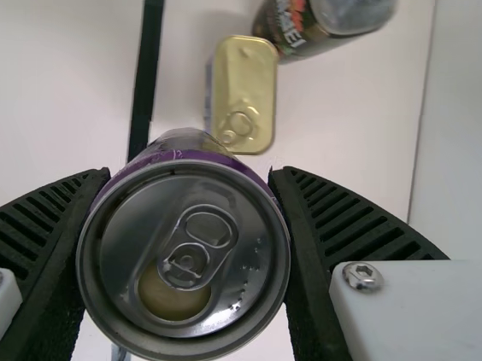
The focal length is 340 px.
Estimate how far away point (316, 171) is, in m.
0.35
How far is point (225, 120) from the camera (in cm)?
28.0
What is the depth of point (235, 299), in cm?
8.7
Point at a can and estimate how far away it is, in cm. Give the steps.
Pixel: (183, 258)
Opposite edges: (106, 334), (261, 179)
Size in pixels = √((261 − 106)² + (334 − 179)²) = 219 px
Physical size ≈ 5.7 cm
Depth = focal length × physical size ÷ size in pixels = 340 × 5.7 ÷ 219 = 8.8 cm
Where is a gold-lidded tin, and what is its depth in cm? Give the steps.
Pixel: (242, 70)
Opposite edges: (237, 152), (244, 36)
Size in pixels = √((244 − 237)² + (152 − 36)²) = 116 px
Physical size ≈ 9.7 cm
Depth = focal length × physical size ÷ size in pixels = 340 × 9.7 ÷ 116 = 28.4 cm
